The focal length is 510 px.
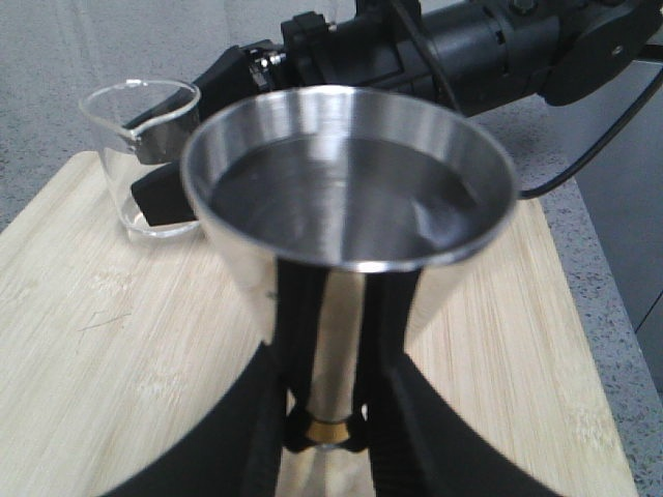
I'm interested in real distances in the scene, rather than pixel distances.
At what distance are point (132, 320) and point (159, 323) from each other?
0.038 feet

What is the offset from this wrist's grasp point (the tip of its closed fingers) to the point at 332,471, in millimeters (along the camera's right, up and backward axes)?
(0, -43, -44)

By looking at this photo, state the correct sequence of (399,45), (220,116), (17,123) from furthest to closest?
(17,123) → (399,45) → (220,116)

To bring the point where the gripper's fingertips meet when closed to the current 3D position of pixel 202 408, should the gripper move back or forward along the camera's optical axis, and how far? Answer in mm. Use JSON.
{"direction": "forward", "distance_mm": 71}

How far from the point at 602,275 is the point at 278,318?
0.256m

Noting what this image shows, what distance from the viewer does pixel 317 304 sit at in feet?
0.205

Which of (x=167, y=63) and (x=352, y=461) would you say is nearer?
(x=352, y=461)

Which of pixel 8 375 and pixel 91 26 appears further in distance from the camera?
pixel 91 26

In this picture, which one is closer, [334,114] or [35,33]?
[334,114]

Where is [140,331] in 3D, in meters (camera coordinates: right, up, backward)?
(-0.079, -0.043, -0.212)

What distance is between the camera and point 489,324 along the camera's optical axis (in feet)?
0.728

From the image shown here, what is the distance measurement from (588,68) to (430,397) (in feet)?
0.750

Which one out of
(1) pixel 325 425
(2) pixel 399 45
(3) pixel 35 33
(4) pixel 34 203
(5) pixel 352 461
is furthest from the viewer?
(3) pixel 35 33

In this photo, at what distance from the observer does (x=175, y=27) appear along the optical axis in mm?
527

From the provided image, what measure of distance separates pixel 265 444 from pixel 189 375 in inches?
5.05

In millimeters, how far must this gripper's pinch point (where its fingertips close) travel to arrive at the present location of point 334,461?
60

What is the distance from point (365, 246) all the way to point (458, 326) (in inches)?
5.54

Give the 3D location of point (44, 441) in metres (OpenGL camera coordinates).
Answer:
(-0.098, -0.073, -0.175)

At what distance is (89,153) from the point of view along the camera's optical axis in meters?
0.311

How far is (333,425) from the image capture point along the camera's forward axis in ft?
0.339

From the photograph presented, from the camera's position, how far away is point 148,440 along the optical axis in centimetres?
17.7

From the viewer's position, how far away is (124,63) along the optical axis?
45.4cm

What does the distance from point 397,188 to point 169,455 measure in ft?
0.178

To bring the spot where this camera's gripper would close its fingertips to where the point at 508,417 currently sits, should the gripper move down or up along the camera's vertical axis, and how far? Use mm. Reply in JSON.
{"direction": "down", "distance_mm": 37}

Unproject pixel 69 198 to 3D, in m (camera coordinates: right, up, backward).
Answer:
(-0.141, 0.016, -0.277)

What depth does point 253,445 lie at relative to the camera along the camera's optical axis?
7.3 centimetres

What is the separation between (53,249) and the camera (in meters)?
0.247
